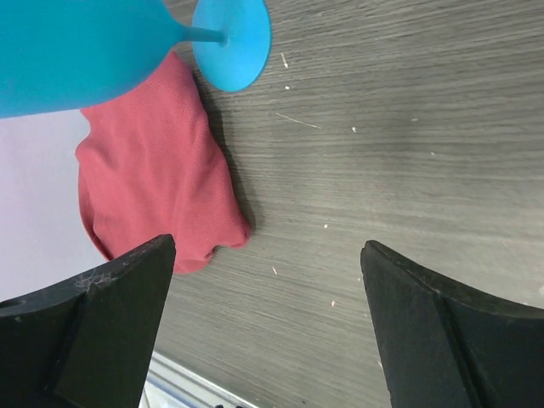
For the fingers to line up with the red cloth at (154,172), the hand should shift ten centimetres to the left.
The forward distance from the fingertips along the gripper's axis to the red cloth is thirteen centimetres.
